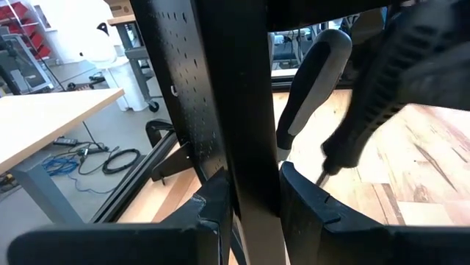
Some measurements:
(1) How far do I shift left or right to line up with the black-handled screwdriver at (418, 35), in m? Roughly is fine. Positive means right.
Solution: 0.06
